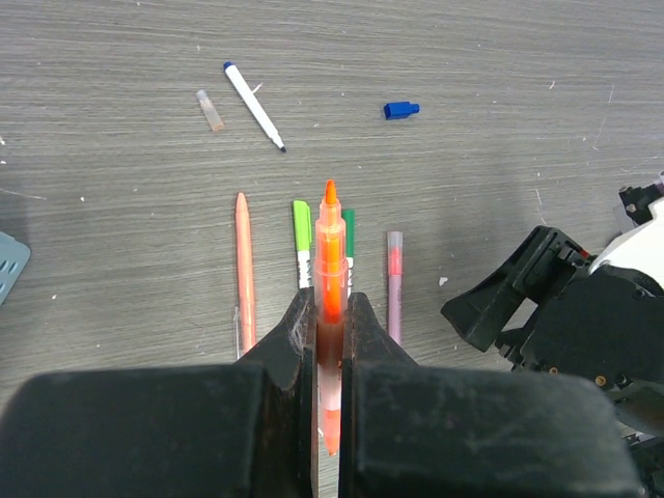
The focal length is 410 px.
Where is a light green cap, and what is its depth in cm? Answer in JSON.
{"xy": [301, 208], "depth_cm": 33.7}
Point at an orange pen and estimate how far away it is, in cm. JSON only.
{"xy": [330, 265], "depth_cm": 10.9}
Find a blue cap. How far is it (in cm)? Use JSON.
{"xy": [395, 109], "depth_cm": 37.7}
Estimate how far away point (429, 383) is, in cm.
3.4
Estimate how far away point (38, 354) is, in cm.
27.6
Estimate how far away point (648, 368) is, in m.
0.160
